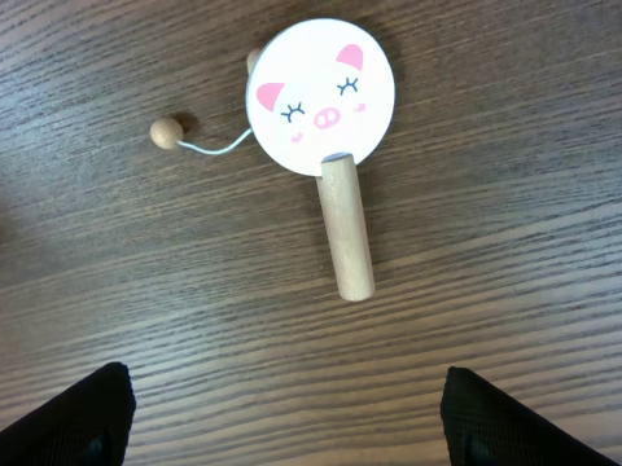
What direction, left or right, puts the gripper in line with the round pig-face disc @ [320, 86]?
Right!
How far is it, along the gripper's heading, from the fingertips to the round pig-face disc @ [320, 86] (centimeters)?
Roughly 7.2 centimeters.
